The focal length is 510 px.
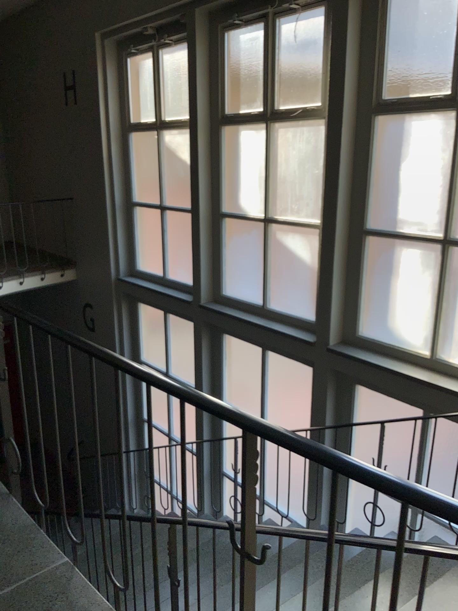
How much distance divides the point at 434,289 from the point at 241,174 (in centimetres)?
222

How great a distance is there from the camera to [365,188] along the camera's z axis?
3.73 metres

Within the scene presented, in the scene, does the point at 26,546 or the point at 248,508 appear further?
the point at 26,546

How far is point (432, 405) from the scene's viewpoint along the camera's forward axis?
3.54 meters

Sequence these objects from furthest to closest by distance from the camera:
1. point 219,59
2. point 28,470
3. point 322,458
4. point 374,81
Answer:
point 219,59 > point 374,81 > point 28,470 > point 322,458

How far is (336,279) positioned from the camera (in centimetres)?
392

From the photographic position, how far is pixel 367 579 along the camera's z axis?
10.0 ft

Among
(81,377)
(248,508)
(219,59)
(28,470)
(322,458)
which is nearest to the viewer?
(322,458)

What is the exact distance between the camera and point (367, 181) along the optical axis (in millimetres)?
3713

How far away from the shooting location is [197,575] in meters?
2.40

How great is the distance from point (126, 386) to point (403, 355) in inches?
109

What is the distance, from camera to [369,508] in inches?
142

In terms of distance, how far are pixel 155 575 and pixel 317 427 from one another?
281 centimetres

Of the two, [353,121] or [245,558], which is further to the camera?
[353,121]

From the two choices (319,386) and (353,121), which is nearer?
(353,121)

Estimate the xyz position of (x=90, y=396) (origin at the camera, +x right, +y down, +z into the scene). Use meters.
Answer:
(-0.44, 0.29, 1.60)

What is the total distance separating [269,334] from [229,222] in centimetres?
119

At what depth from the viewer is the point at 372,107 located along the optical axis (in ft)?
11.7

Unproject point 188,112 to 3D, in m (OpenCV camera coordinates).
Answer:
(-0.40, -1.83, 4.90)

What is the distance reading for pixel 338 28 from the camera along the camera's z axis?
11.5 ft

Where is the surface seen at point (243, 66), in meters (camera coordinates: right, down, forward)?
(0.12, -2.07, 4.48)

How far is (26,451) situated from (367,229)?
2.78 m

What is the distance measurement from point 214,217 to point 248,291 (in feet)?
2.58
